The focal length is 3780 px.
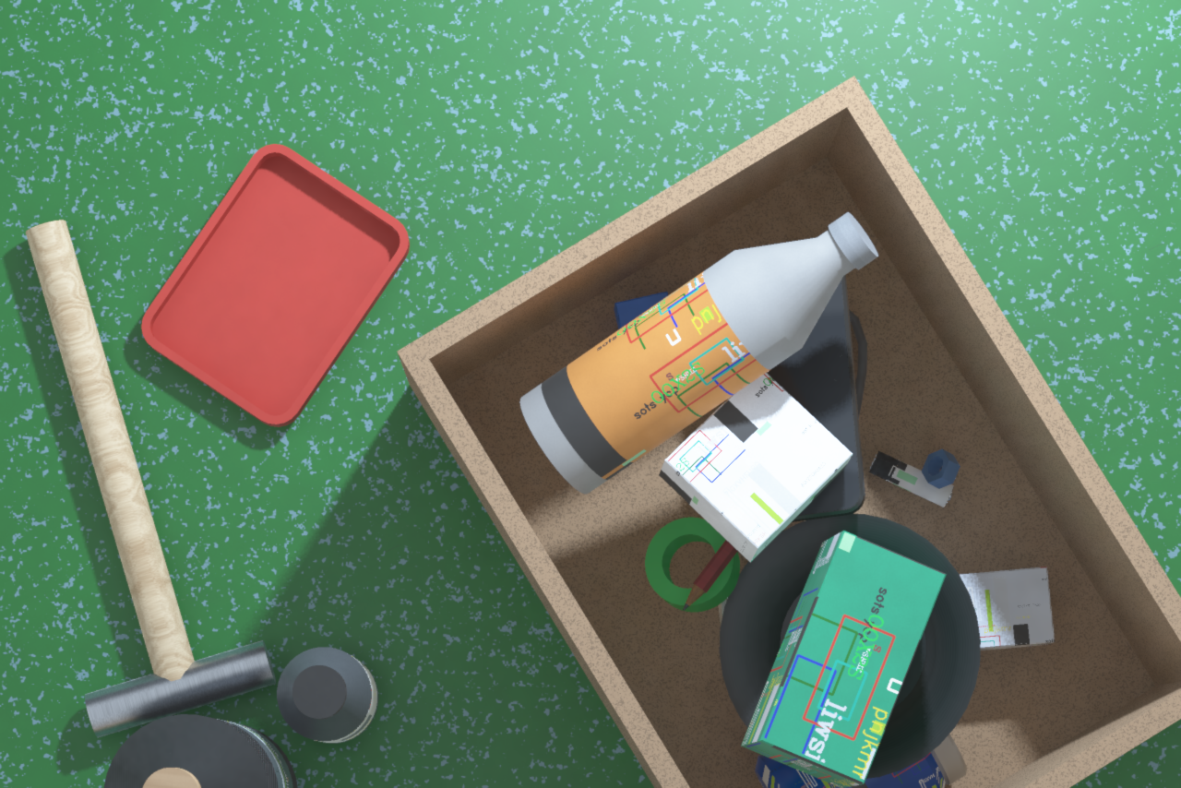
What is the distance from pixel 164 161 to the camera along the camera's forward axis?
2.290 m

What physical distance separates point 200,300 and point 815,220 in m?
0.374

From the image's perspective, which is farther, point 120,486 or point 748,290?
point 120,486

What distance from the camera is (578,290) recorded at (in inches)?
86.71

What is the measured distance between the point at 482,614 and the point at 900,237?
337 millimetres

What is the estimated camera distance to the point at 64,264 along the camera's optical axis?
225.8cm

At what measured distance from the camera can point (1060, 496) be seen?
7.198 ft

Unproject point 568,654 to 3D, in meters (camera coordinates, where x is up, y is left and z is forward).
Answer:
(-0.156, 0.013, 2.260)

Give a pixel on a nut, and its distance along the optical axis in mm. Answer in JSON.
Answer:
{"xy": [936, 466], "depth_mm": 2254}

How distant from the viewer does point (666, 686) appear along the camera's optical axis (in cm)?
225.5

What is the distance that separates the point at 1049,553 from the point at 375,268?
1.441 feet

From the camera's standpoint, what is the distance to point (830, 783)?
2.175 meters

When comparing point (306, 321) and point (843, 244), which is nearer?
point (843, 244)

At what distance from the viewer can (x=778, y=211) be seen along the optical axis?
2.286 meters

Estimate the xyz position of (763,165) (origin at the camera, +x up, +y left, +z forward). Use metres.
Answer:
(0.130, -0.099, 2.155)

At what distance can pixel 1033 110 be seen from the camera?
229.7 cm

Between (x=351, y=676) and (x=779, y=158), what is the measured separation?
38.4 cm
